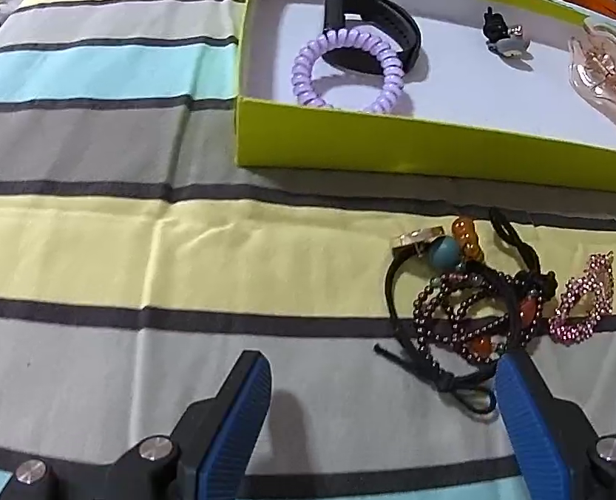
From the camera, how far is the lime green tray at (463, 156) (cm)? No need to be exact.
18
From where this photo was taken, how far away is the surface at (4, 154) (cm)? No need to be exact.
17
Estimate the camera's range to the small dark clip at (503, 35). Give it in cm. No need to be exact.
24
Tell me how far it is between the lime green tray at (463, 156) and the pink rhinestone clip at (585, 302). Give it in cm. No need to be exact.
8
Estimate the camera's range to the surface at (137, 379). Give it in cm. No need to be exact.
13
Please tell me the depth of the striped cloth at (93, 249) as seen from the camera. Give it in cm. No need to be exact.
15
